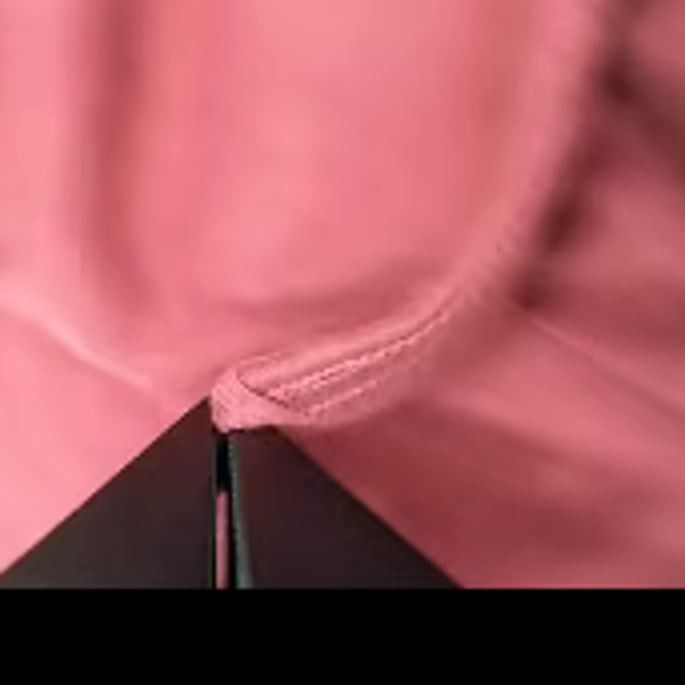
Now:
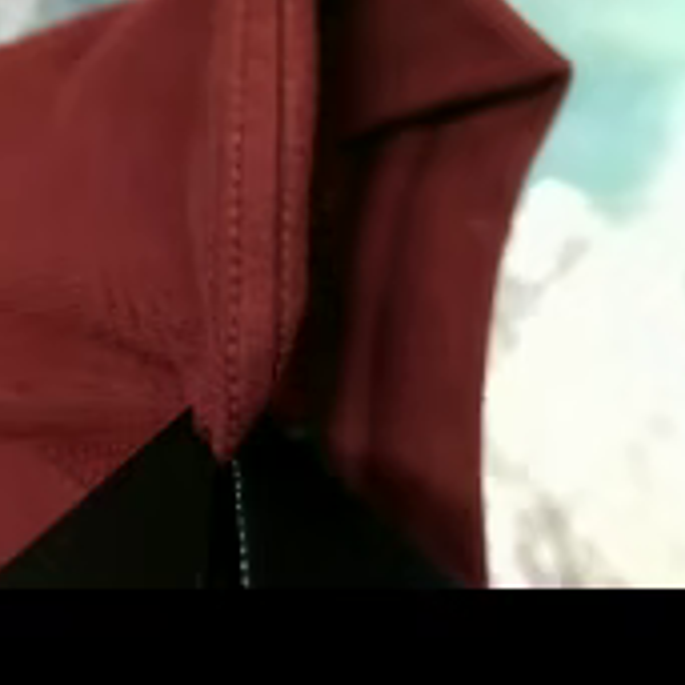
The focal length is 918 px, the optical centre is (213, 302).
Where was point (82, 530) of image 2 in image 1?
on the gripper
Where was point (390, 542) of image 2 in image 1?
on the gripper
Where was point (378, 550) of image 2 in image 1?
on the gripper
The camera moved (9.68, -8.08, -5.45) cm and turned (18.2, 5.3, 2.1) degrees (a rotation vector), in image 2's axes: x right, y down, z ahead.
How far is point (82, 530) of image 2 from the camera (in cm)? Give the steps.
Match in image 1: it moves with the camera, so can't triangulate
Depth ≈ 13.5 cm
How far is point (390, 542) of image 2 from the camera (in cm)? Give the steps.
Match in image 1: it moves with the camera, so can't triangulate
Depth ≈ 13.2 cm
